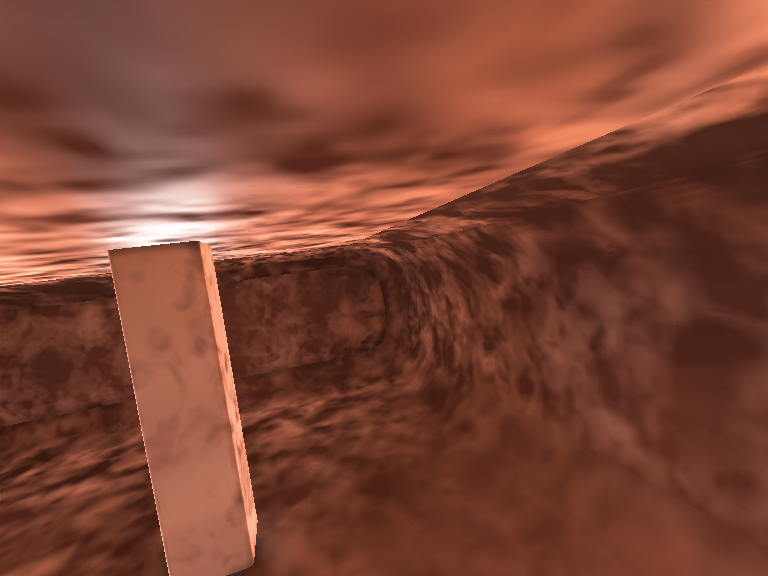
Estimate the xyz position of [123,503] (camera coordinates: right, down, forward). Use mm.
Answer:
(-288, 238, 402)

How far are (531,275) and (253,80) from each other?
325 millimetres

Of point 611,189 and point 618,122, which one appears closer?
point 618,122

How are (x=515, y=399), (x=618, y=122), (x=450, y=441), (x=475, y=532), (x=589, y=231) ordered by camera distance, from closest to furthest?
1. (x=618, y=122)
2. (x=589, y=231)
3. (x=475, y=532)
4. (x=515, y=399)
5. (x=450, y=441)

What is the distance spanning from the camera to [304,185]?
0.143 meters

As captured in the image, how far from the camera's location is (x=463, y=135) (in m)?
0.108

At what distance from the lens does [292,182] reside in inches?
5.36

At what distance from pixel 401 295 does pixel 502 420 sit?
36.7 cm

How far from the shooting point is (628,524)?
0.809 feet

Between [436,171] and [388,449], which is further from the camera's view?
[388,449]

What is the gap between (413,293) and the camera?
0.687m

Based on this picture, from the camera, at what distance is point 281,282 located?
0.697 meters

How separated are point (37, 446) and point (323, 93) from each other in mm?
789

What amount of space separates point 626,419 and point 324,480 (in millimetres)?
296

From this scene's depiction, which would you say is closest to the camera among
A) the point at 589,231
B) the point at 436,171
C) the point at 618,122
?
the point at 618,122

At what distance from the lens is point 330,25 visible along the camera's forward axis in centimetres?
5.1

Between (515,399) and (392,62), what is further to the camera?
(515,399)

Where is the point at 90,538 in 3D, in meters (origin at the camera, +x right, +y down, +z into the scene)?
(-0.283, 0.241, 0.350)

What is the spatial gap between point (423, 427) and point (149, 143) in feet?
1.513

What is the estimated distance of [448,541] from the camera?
0.288 m

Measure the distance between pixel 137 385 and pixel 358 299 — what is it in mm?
496

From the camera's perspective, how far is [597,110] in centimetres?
10.2

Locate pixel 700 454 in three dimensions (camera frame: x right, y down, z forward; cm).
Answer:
(19.6, 10.3, 22.5)
